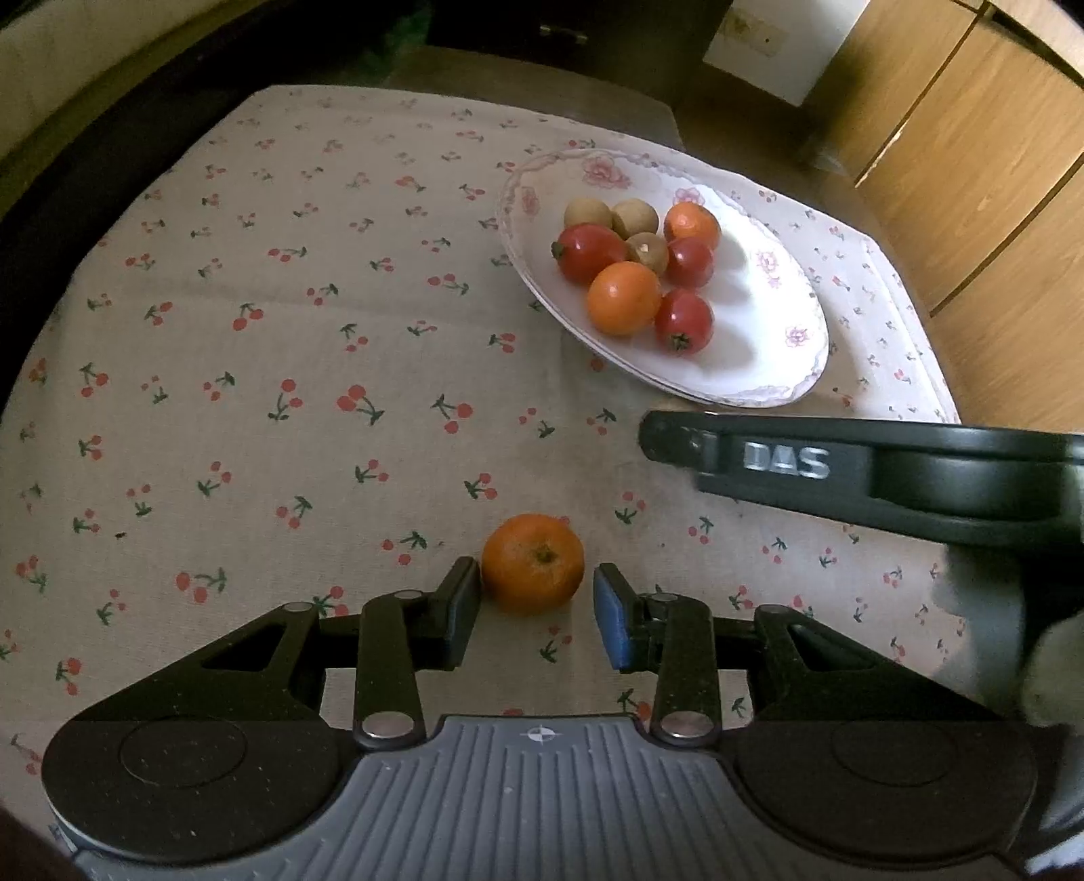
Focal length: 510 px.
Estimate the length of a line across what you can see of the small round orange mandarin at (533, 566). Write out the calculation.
Real span ≈ 3.3 cm
Endpoints: (533, 513), (533, 615)
Span in pixels = 615 − 513 = 102 px
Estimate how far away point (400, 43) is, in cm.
66.1
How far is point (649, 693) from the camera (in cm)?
17.0
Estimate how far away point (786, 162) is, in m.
1.076
